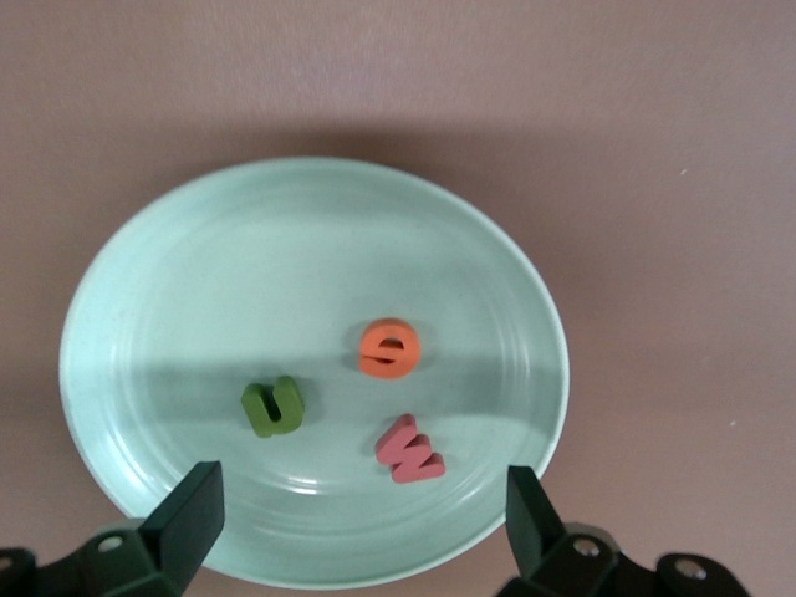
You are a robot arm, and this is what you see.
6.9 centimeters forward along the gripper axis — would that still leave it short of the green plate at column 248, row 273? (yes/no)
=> no
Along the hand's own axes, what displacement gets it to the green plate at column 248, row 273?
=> left by 5.0 centimeters, up by 6.7 centimeters, forward by 3.6 centimeters
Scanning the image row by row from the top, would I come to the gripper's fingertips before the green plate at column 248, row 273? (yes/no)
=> no
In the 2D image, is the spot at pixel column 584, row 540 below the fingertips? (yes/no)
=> yes
